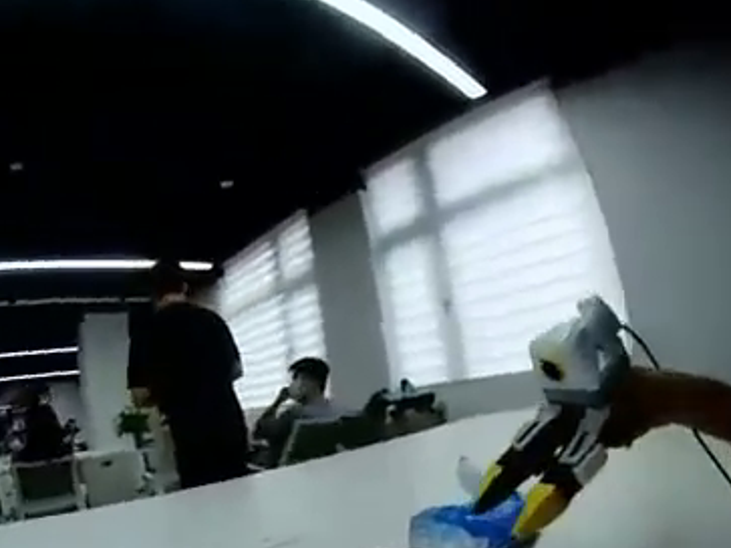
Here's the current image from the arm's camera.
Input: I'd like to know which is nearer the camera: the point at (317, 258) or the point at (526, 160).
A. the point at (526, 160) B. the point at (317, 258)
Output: A
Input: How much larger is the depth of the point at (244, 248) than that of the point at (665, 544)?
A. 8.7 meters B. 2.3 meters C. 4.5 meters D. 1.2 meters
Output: C
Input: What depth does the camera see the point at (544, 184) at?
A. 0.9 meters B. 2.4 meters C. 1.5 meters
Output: B
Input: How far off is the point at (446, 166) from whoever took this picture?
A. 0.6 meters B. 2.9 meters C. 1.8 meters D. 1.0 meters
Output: B
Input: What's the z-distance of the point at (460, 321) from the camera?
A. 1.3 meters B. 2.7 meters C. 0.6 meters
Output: B
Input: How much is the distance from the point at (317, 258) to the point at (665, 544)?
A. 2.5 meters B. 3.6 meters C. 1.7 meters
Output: B
